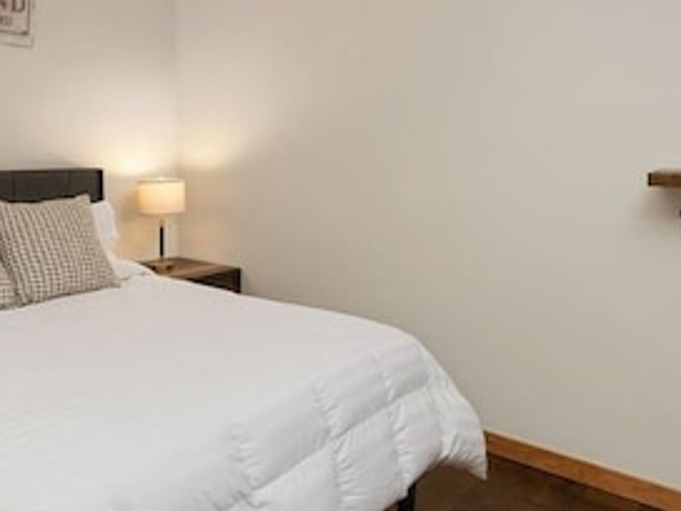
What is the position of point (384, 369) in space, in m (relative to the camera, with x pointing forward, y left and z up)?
(1.88, -0.10, -0.31)

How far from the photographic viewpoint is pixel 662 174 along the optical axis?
2.15 metres

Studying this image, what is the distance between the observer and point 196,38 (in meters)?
3.49

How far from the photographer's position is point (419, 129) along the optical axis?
2.76m

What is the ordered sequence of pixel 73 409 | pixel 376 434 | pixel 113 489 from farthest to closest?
pixel 376 434 → pixel 73 409 → pixel 113 489

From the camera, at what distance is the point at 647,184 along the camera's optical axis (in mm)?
2319

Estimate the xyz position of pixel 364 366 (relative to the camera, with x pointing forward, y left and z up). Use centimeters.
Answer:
(182, -5, -30)

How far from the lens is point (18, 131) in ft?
9.28

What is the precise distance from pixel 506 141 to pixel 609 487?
4.36 ft

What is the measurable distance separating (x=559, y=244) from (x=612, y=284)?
221 mm

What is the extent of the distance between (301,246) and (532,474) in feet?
4.62

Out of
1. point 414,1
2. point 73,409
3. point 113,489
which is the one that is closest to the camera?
point 113,489

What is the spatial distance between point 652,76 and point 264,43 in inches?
72.9

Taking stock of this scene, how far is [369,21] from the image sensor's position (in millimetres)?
2809

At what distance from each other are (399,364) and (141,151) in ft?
7.44

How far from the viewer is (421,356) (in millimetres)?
2048

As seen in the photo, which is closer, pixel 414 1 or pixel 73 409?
pixel 73 409

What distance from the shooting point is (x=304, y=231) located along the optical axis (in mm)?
3228

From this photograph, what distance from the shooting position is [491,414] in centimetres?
281

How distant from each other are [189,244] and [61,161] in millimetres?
985

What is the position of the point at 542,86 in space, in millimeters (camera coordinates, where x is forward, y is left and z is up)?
(2458, -763, 681)

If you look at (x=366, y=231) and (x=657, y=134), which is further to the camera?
(x=366, y=231)

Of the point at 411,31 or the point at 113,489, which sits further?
the point at 411,31
